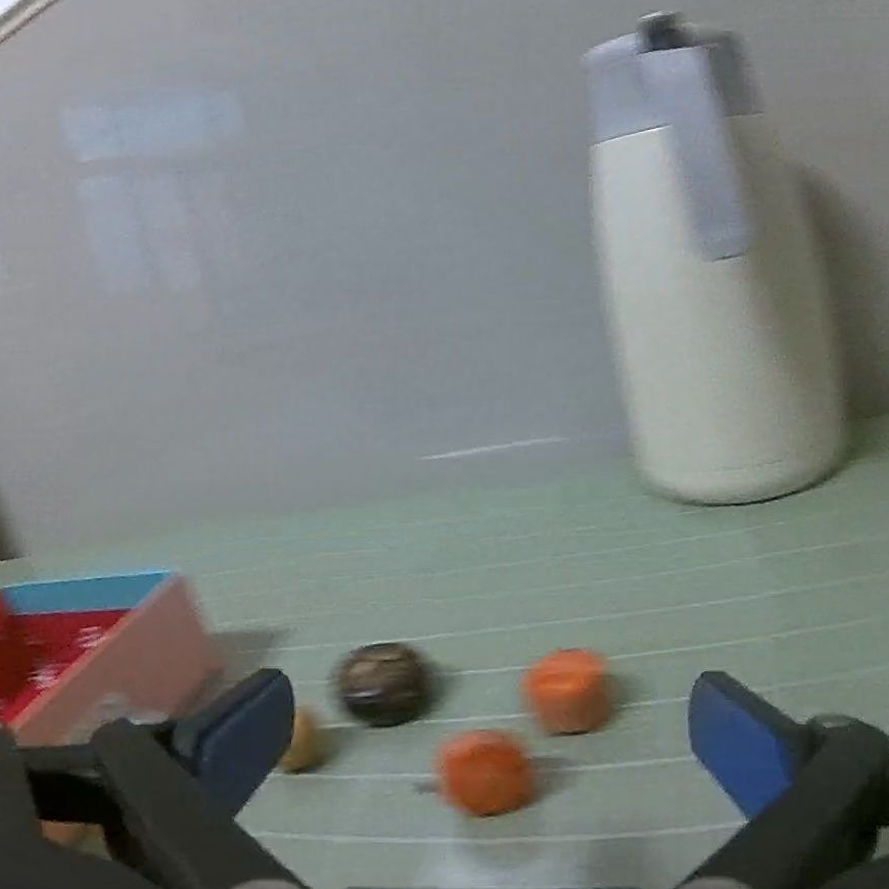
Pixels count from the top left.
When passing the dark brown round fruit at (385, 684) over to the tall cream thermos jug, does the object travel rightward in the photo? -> yes
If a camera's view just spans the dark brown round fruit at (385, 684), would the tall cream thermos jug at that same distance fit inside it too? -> no
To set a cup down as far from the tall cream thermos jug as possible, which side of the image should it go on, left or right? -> left
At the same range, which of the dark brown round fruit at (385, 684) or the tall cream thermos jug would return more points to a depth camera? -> the tall cream thermos jug
